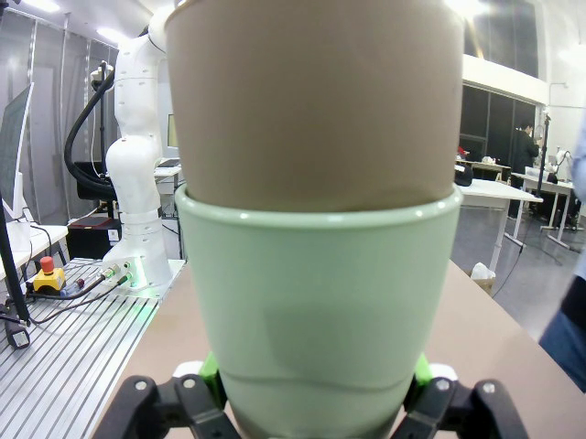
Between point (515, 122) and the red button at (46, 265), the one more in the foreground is the red button at (46, 265).
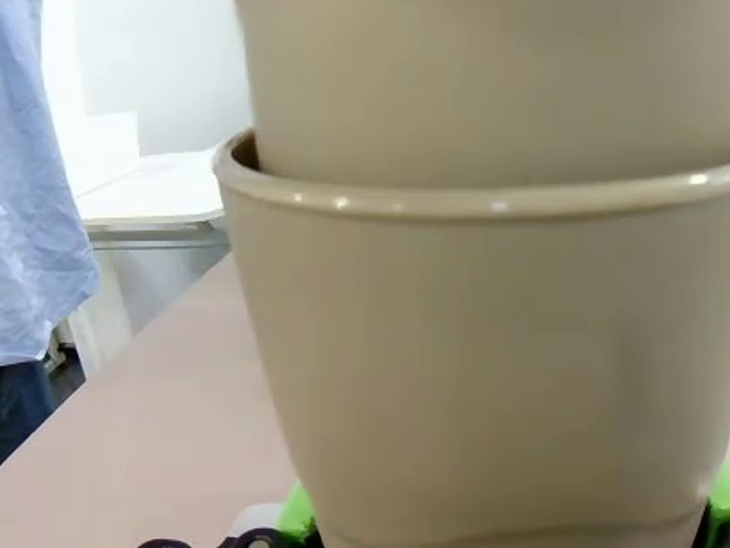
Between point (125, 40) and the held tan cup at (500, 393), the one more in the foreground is the held tan cup at (500, 393).
